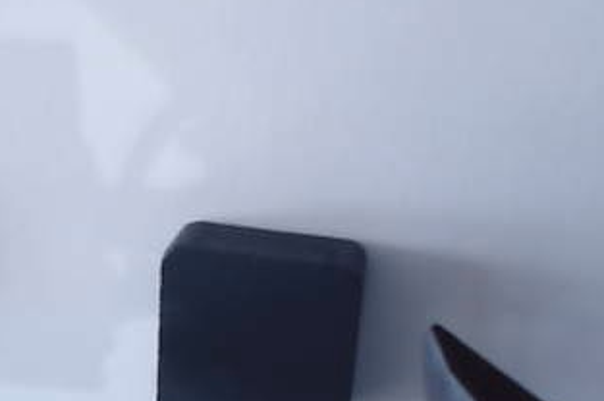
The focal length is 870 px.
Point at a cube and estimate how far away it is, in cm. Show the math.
Pixel: (257, 330)
Opposite edges: (159, 321), (357, 345)
Size in the image = √((357 − 159)² + (345 − 321)²) = 199 px
Real size ≈ 3.1 cm
Depth = focal length × real size ÷ size in the image = 870 × 3.1 ÷ 199 = 13.6 cm
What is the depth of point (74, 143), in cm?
14.3
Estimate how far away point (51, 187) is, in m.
0.147
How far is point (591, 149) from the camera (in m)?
0.130
